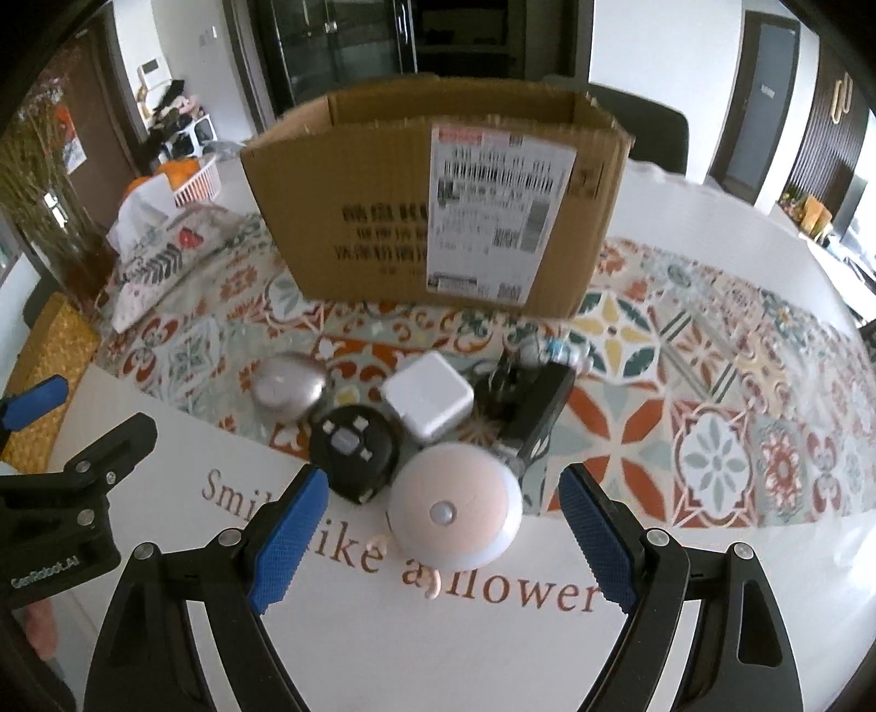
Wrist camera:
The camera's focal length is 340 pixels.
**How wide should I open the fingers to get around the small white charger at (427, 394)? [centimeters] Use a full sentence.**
From the image, the width of the small white charger at (427, 394) is estimated at 4.5 centimeters.

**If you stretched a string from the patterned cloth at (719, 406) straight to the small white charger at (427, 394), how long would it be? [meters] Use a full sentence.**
The straight-line distance between the patterned cloth at (719, 406) and the small white charger at (427, 394) is 0.235 meters.

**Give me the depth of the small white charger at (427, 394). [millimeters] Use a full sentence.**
The range from the camera to the small white charger at (427, 394) is 198 millimeters.

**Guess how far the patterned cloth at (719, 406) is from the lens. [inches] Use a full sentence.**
Relative to the camera, the patterned cloth at (719, 406) sits at a depth of 8.1 inches.

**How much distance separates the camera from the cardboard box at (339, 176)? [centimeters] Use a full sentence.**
The range from the camera to the cardboard box at (339, 176) is 16.9 centimeters.

